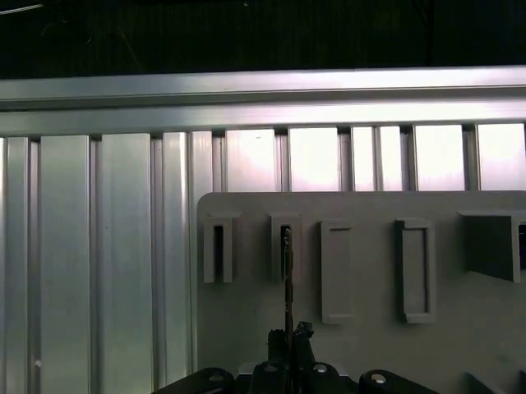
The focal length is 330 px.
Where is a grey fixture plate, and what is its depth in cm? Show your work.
Pixel: (403, 307)
Edge pixels: (359, 193), (359, 373)
Size in the image = 373 - 193 = 180 px
Real size: about 10.9 cm
Depth = focal length * real size / size in the image = 330 * 10.9 / 180 = 20.0 cm
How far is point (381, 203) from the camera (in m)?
0.197
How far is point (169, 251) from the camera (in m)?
0.204
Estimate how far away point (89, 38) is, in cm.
101.8
